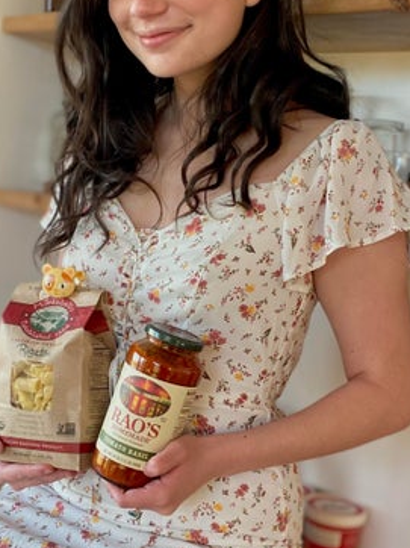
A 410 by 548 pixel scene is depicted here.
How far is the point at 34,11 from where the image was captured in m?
1.71

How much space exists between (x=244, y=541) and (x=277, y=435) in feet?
0.42

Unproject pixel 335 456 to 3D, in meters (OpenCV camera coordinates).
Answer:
(0.20, 0.28, 1.45)

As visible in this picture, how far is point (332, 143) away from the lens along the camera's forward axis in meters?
1.05

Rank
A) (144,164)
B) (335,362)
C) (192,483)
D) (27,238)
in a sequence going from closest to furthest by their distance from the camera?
(192,483), (144,164), (335,362), (27,238)

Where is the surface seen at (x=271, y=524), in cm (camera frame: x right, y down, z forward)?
(7, 28, 104)

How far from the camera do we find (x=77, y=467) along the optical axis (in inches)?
38.0

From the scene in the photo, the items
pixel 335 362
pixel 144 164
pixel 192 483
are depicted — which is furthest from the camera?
pixel 335 362

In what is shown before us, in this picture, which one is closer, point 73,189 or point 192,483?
point 192,483

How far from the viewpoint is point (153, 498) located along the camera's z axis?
35.5 inches

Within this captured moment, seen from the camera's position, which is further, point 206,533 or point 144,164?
point 144,164

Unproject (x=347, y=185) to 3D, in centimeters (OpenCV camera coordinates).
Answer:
(15, -9, 104)

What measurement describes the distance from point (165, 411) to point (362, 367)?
10.1 inches

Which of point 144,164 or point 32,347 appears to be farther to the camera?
point 144,164

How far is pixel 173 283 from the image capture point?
1.06m

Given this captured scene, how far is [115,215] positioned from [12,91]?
63 cm

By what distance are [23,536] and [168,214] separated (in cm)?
40

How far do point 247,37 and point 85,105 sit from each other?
0.79ft

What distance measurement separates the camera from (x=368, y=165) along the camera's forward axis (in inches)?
41.5

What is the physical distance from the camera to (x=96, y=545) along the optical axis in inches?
39.9

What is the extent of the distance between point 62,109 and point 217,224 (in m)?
0.75

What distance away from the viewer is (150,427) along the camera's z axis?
89cm

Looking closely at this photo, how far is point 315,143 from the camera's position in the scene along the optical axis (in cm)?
107
